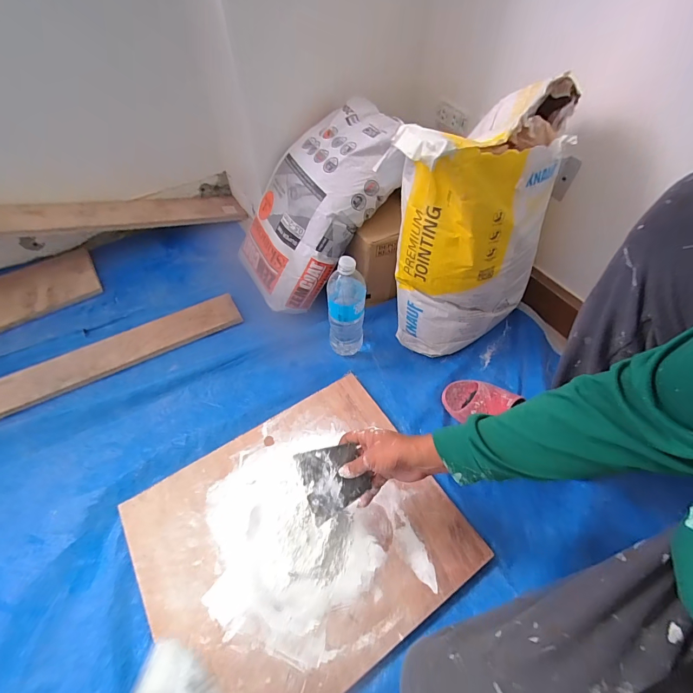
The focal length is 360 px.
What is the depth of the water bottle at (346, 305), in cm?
75.9
